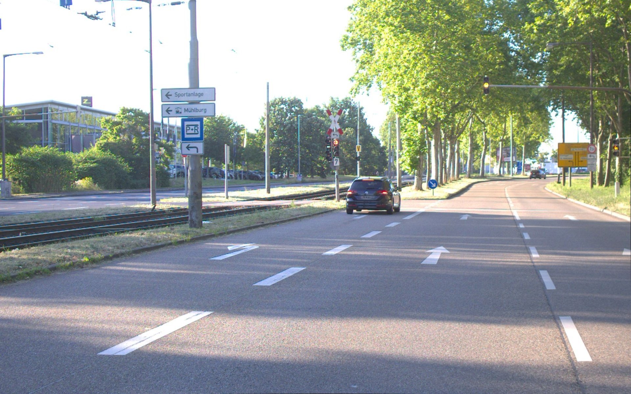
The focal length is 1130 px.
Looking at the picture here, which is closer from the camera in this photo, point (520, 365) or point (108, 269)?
point (520, 365)

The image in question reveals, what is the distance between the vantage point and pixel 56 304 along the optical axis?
12.8 m

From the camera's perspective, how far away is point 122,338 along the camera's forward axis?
408 inches

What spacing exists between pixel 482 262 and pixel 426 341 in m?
9.44

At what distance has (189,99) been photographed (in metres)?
28.4

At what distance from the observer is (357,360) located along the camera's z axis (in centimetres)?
933

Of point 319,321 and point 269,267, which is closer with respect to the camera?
point 319,321

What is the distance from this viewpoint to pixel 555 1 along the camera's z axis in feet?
249

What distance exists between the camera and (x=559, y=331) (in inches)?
433

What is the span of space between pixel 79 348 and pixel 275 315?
2.96 m

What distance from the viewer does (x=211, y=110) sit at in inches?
1114

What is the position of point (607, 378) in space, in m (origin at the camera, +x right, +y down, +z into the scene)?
(2.23, 1.40, 8.53)

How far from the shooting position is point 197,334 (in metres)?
10.6

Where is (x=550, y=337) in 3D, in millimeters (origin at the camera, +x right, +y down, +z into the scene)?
(2211, 1343, 10516)

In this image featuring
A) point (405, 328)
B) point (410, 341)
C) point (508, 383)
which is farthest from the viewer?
point (405, 328)

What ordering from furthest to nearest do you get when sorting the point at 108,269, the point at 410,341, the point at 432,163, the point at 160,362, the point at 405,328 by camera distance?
1. the point at 432,163
2. the point at 108,269
3. the point at 405,328
4. the point at 410,341
5. the point at 160,362

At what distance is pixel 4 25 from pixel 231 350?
23.9 meters

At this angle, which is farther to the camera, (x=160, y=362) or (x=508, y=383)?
(x=160, y=362)

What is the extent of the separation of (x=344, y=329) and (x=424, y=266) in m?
7.92

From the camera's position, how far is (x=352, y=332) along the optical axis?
1085 cm

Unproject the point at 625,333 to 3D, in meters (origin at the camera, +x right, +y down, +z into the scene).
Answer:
(3.01, 1.35, 10.87)

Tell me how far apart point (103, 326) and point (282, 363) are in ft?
8.90

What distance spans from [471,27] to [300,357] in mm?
67856
